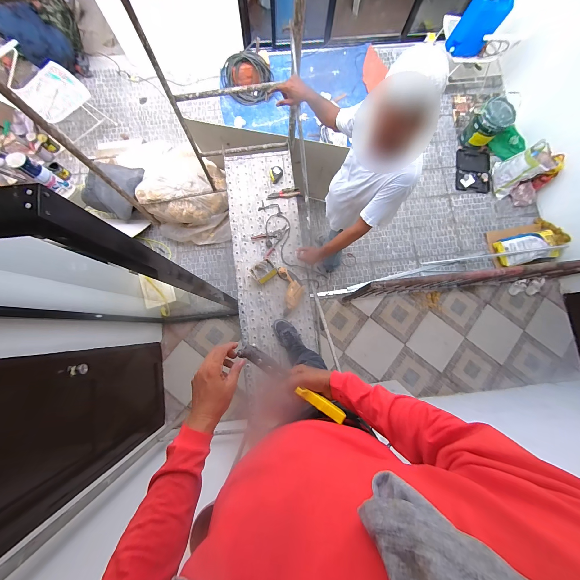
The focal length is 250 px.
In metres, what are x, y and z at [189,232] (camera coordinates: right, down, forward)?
(-1.024, -0.592, 2.515)

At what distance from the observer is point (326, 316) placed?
2504 mm

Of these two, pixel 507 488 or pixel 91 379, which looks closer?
pixel 507 488

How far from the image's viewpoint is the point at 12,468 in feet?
4.366

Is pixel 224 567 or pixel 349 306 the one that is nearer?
pixel 224 567

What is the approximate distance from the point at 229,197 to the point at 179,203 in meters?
0.825

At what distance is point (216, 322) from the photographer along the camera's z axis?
8.080 feet

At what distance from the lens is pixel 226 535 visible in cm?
25.8

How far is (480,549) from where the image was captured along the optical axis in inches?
5.13

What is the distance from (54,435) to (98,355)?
0.487m

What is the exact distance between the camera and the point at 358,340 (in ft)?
8.021

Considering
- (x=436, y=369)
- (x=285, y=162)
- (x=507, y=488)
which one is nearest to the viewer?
(x=507, y=488)

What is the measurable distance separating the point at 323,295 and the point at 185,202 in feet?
5.042

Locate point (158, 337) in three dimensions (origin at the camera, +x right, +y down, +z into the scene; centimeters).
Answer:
(-117.8, 42.9, 219.8)

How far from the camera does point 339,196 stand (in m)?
1.336

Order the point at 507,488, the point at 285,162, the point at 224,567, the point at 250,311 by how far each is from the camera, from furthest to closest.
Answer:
the point at 285,162, the point at 250,311, the point at 224,567, the point at 507,488

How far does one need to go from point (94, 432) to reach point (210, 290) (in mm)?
1366

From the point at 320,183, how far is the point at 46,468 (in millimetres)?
2725

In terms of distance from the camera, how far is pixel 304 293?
4.726 ft

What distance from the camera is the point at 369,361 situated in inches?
93.72

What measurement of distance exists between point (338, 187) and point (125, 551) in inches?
54.87

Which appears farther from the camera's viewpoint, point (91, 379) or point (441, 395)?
point (441, 395)

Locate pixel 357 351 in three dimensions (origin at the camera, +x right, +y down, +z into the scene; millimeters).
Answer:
(661, 606, 2406)
